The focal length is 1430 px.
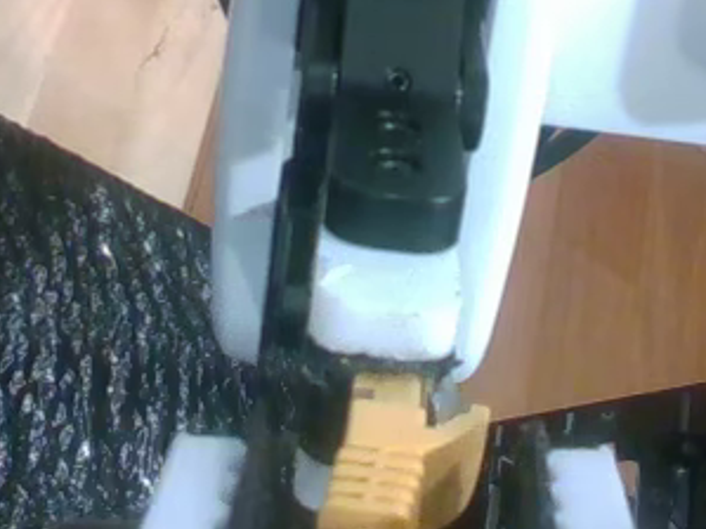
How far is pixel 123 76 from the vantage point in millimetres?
707

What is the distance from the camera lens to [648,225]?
2.31 m

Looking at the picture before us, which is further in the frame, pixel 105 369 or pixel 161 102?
pixel 161 102

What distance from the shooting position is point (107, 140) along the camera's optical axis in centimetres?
69.3

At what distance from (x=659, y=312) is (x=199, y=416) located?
1794 millimetres

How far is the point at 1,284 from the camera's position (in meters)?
0.53

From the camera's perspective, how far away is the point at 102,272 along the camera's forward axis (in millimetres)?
556

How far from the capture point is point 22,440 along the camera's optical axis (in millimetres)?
526

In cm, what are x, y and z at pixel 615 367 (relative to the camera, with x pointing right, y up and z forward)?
(39.5, -15.5, 217.5)

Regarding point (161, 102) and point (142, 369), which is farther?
point (161, 102)

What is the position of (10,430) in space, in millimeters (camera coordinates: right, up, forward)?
(-121, -59, 524)

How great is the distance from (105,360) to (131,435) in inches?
1.20

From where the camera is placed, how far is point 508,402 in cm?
200.0

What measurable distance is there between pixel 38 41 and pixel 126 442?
221 mm

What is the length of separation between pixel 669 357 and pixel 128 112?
1696mm

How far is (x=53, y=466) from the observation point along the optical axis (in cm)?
53.3

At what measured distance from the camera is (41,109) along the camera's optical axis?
672 millimetres

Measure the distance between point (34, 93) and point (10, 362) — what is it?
7.30 inches

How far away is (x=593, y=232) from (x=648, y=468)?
163.3cm

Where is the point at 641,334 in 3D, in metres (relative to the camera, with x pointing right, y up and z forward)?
(0.448, -0.108, 2.239)
